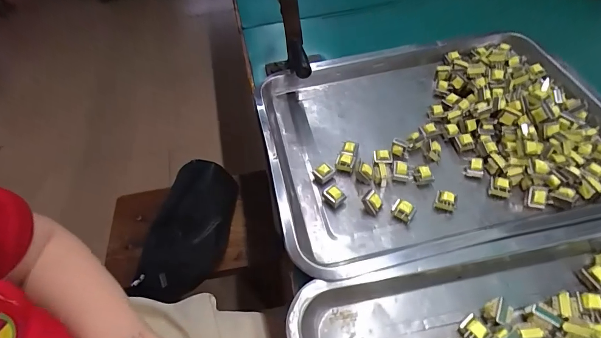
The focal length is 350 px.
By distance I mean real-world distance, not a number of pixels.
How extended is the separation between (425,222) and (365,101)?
0.179 metres

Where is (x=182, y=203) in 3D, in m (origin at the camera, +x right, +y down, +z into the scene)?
(-0.231, 0.068, 0.687)

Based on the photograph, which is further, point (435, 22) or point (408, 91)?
point (435, 22)

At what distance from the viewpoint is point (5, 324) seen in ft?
0.693

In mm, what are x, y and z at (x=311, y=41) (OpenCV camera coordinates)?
(20, -245, 673)

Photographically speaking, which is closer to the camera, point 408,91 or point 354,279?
point 354,279

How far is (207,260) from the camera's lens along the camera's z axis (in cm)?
61.4

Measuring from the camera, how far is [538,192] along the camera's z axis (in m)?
0.332

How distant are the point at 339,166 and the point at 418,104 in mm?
142

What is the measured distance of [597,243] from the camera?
311 mm

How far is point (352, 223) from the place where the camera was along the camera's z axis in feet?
1.134

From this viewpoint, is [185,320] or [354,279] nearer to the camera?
[354,279]

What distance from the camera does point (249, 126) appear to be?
1330mm

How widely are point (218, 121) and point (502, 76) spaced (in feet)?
4.115

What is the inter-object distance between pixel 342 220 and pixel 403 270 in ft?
0.253

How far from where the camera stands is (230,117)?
1.411 m

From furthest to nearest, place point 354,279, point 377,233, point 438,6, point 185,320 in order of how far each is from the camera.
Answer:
point 438,6
point 185,320
point 377,233
point 354,279

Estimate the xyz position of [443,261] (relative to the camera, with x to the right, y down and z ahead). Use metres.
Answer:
(0.122, 0.078, 0.299)

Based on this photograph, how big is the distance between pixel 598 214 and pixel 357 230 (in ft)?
0.703

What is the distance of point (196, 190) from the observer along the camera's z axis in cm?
69.8

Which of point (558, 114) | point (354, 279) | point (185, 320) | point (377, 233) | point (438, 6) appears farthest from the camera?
point (438, 6)

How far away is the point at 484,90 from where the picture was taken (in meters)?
0.399

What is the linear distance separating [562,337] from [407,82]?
31.1 centimetres
